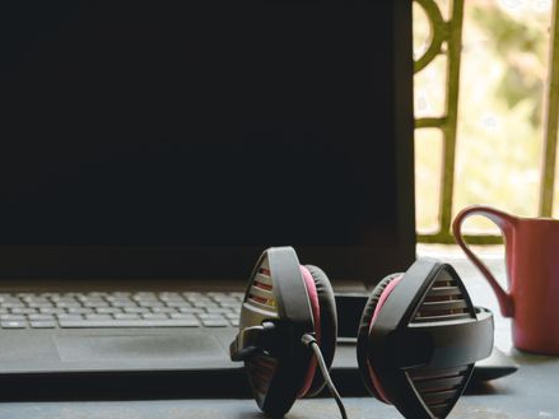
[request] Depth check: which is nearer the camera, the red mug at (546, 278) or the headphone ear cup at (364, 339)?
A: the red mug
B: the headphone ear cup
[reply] B
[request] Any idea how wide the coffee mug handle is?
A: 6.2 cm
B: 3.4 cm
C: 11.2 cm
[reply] B
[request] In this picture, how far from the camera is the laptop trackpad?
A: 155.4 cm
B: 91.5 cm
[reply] B
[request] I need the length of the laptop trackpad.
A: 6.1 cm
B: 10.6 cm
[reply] B
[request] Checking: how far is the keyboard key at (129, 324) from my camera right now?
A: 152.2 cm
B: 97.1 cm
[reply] B
